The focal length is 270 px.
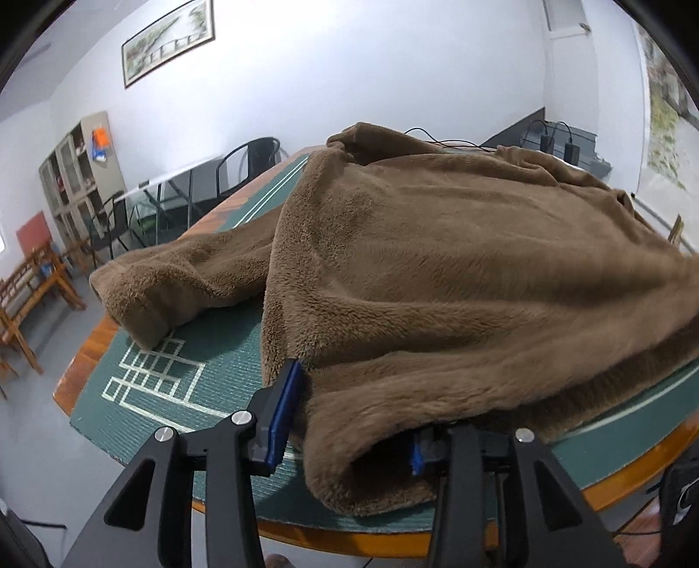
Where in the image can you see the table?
(88,344)

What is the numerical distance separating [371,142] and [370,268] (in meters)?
0.305

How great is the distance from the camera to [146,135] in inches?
70.13

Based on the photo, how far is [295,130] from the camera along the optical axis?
183.4 cm

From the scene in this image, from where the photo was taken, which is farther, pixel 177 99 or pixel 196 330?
pixel 177 99

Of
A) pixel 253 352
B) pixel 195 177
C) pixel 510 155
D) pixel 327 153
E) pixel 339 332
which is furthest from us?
pixel 195 177

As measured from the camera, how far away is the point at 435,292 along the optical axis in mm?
146

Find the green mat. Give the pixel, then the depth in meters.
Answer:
(183, 375), 0.130 meters

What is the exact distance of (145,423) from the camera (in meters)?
0.103

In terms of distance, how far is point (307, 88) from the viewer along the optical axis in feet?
5.225

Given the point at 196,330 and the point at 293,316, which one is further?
the point at 196,330

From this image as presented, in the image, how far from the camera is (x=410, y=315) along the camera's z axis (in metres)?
0.118

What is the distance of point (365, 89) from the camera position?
5.151 feet

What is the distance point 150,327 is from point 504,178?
473 millimetres

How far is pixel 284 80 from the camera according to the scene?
1545 millimetres

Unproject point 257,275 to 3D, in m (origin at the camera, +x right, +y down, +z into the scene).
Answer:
(-0.058, -0.014, 0.174)

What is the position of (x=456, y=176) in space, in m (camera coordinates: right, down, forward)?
(0.164, -0.175, 0.341)

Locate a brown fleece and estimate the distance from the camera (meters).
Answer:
(459, 271), 0.149 meters

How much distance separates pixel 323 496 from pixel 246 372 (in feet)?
0.267

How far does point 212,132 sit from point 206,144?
129mm
